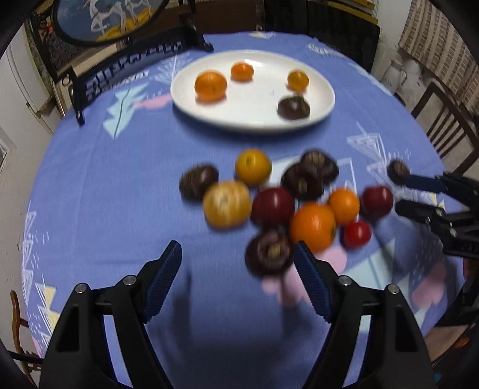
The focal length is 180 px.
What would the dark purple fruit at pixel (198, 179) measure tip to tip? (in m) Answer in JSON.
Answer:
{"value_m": 0.040}
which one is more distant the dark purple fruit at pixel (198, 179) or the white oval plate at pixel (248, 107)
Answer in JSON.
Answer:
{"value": "white oval plate"}
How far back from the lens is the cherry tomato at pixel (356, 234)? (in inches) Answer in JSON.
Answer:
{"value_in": 5.5}
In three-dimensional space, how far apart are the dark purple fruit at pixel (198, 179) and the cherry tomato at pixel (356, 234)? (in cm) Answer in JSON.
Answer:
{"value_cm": 15.5}
